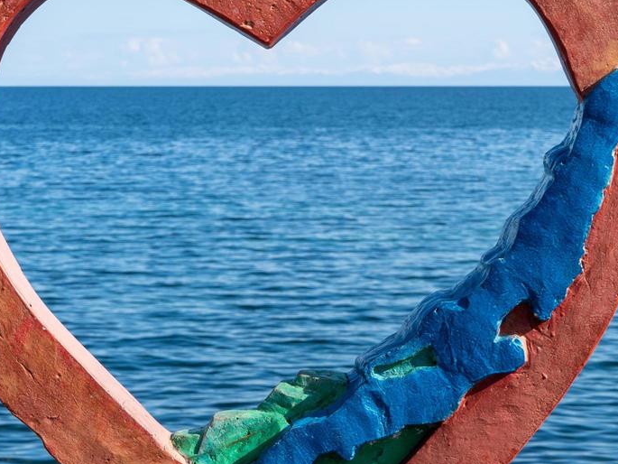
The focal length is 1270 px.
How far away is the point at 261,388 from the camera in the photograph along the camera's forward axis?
43.4ft

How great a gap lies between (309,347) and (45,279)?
21.7 feet

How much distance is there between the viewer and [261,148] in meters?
57.2

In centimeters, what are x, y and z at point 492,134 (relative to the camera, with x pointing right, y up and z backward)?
(1058, 566, -7366)

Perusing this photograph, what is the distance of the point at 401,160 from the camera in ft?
161

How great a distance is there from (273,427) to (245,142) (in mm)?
59113

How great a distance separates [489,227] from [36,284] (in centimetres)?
1077

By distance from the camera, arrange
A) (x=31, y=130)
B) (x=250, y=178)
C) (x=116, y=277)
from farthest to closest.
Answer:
(x=31, y=130), (x=250, y=178), (x=116, y=277)

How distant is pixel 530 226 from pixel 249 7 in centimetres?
102

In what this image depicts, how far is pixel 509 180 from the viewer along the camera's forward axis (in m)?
39.5

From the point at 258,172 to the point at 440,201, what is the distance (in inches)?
447

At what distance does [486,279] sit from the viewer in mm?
3659

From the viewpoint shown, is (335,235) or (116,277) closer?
(116,277)

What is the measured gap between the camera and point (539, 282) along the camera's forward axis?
3.66 metres

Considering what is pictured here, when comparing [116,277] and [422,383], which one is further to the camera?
[116,277]

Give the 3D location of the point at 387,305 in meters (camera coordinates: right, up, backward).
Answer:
(1.08, -1.02, -17.56)

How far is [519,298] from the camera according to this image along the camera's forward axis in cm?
366

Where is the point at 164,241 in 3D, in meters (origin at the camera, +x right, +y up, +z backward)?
(-2.81, -0.18, -24.52)

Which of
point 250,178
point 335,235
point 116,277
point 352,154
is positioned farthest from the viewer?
point 352,154

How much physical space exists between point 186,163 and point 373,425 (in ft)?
145

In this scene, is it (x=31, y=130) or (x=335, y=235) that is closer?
(x=335, y=235)

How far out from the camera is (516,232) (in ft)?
12.1

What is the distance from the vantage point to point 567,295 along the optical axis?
12.2 ft
